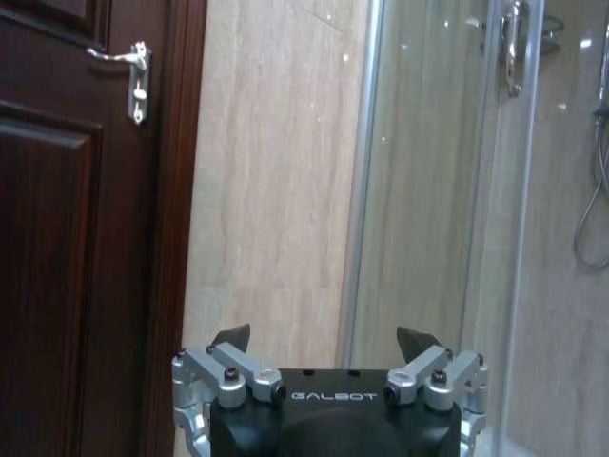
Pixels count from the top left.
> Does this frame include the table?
No
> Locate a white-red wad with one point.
This image doesn't seem to have a white-red wad in it.
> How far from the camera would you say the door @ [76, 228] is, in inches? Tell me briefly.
Measured from the camera, the door @ [76, 228] is 28.0 in away.
